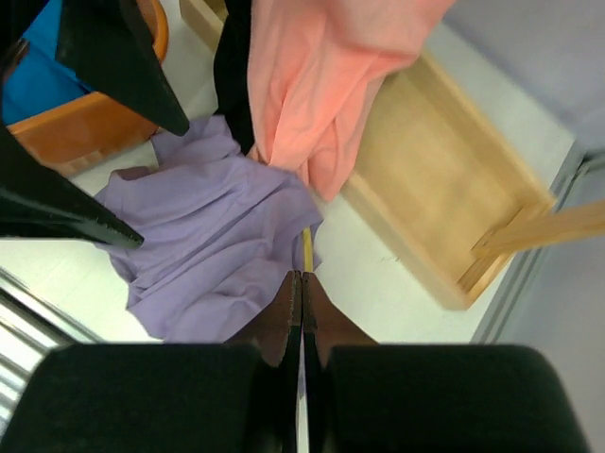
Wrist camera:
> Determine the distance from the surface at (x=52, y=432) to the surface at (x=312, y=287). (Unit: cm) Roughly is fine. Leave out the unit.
10
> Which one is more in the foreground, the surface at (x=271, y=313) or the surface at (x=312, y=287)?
surface at (x=271, y=313)
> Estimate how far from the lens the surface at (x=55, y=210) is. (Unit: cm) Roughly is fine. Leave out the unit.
14
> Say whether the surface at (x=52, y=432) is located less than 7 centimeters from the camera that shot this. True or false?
true
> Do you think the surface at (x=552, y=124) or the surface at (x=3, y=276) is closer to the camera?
surface at (x=3, y=276)
